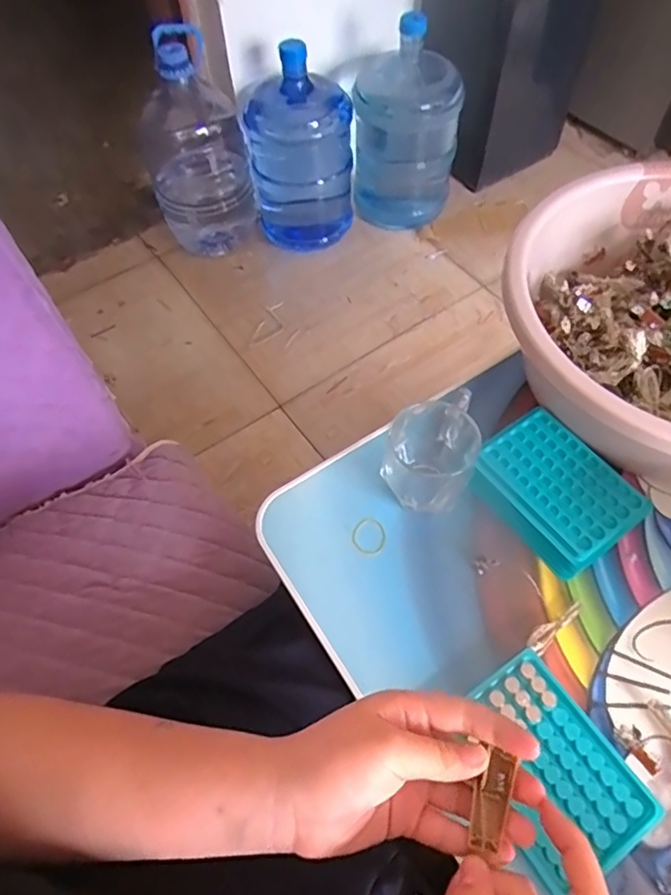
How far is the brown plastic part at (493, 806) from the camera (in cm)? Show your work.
Edges: (500, 749), (480, 857)
Actual size ≈ 5.7 cm
Apparent size = √((500 − 480)² + (857 − 749)²) = 110 px
Focal length ≈ 560 px
Depth = focal length × actual size ÷ apparent size = 560 × 5.7 ÷ 110 = 29.0 cm
